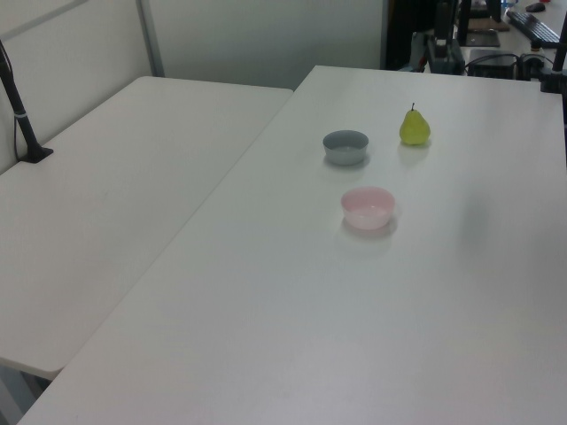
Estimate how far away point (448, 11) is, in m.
0.97
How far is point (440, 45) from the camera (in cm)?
102.4
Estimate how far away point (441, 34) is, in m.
1.00
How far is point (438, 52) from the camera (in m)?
1.03
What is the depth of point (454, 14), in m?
1.01
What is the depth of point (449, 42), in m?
1.11
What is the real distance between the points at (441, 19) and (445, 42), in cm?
4.9
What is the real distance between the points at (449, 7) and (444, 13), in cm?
1.4
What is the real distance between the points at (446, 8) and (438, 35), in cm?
4.9
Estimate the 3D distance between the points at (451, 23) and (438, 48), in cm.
4.8
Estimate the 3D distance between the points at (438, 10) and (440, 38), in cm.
5.5
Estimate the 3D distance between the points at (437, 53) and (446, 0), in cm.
9.5
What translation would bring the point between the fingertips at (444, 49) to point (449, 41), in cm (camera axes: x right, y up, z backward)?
2.0, 2.5, -2.9
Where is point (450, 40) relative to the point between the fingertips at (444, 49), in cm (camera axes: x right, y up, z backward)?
2.1, 2.7, -2.8
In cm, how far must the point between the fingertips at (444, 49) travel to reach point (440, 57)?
5.0
